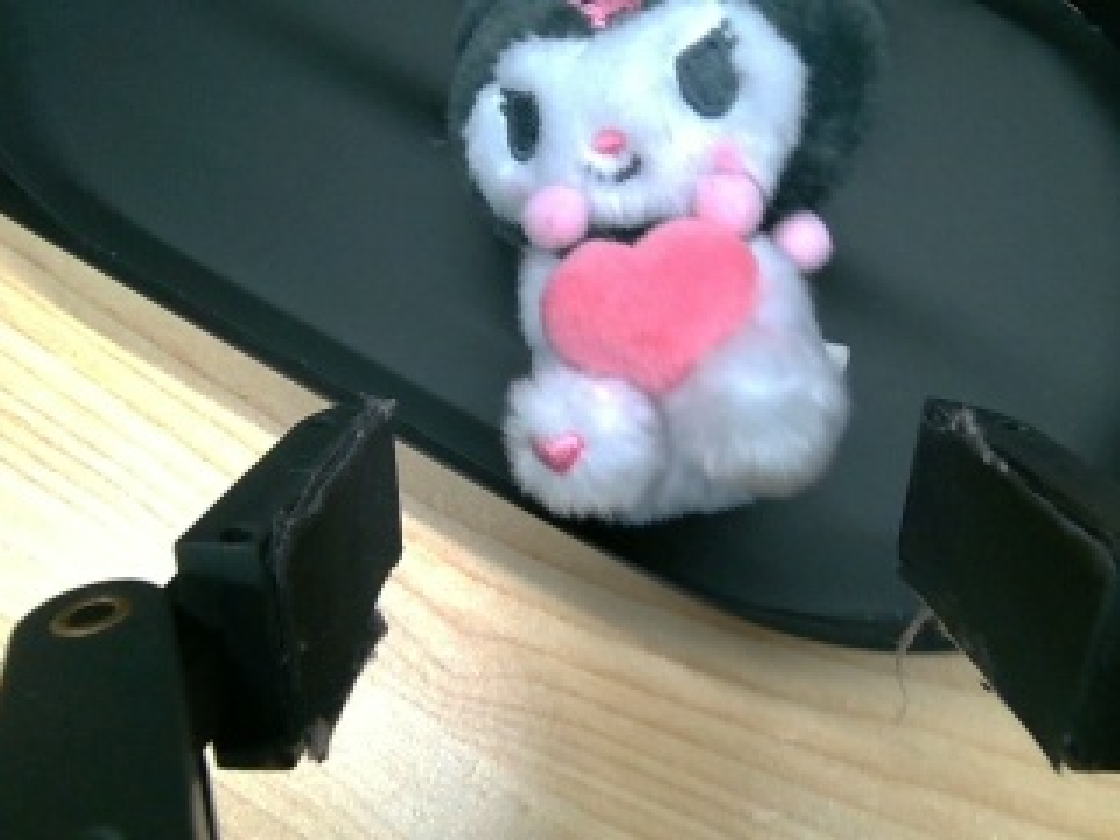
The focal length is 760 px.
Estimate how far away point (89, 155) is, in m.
0.170
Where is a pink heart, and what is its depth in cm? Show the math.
Position in the image: (649, 299)
Opposite edges: (578, 366), (716, 228)
Apparent span = √((716 − 578)² + (366 − 228)²) = 195 px
Real span ≈ 2.9 cm
Depth = focal length × real span ÷ apparent span = 760 × 2.9 ÷ 195 = 11.3 cm
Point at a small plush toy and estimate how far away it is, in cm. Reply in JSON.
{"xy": [659, 113], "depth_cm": 11.6}
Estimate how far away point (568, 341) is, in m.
0.114
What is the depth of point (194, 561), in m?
0.067
